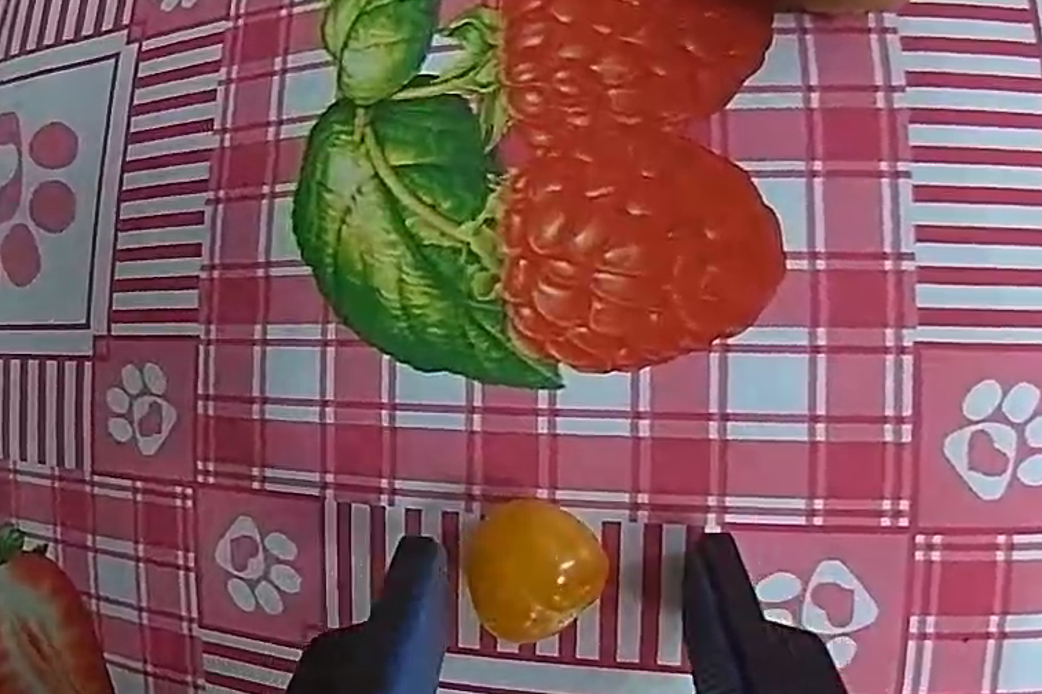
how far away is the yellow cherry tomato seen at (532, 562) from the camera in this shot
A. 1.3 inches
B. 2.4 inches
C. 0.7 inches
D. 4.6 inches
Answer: D
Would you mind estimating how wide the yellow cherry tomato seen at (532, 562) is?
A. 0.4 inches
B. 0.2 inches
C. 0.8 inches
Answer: C
